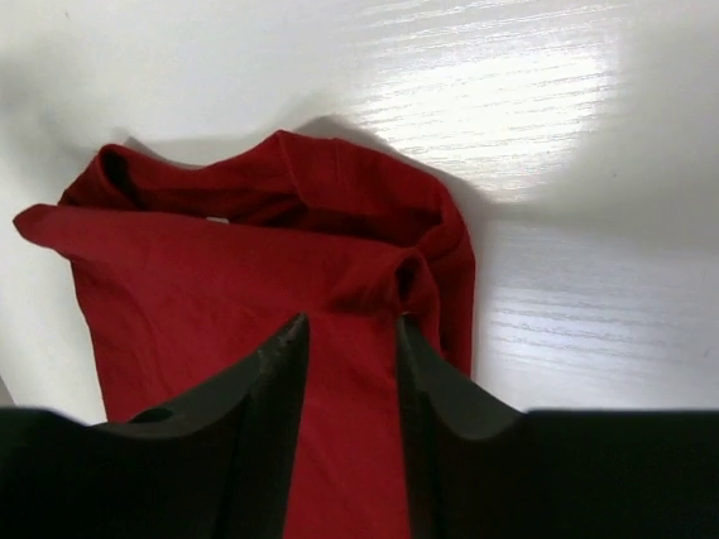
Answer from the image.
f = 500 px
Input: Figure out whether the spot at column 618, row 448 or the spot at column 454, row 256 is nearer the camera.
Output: the spot at column 618, row 448
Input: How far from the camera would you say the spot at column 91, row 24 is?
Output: 10.0in
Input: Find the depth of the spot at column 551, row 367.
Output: 6.9in
